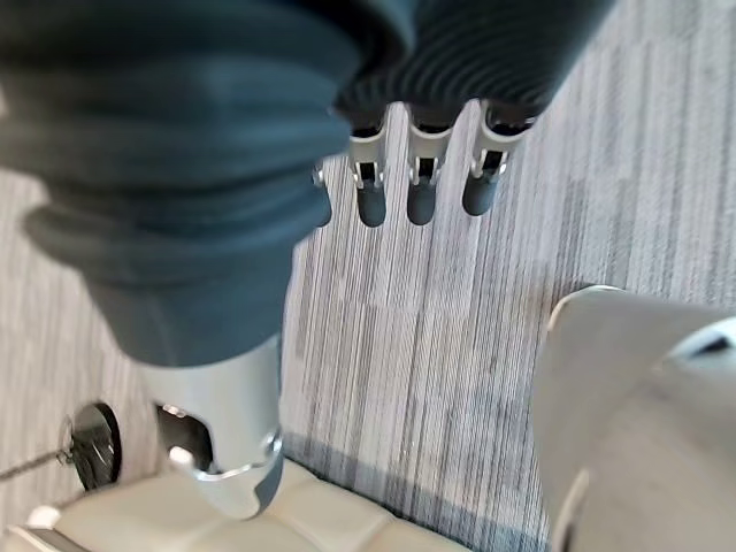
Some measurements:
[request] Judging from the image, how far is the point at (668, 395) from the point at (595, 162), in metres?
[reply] 0.410 metres.
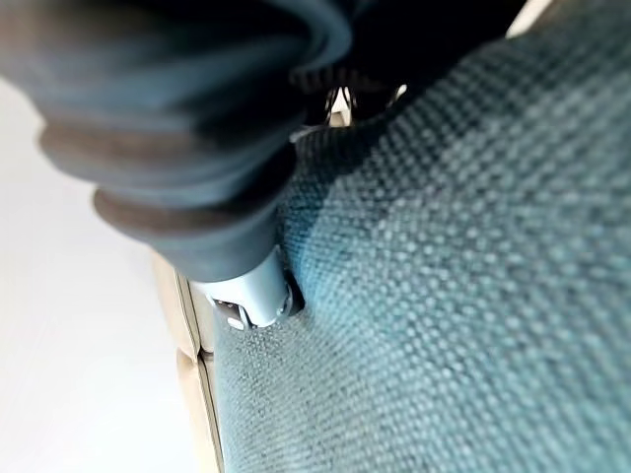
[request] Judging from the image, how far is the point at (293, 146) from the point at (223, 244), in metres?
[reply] 0.026 metres.
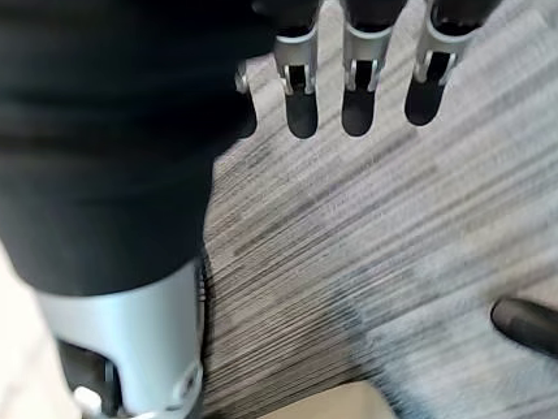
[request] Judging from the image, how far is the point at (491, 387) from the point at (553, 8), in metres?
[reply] 0.512 metres.
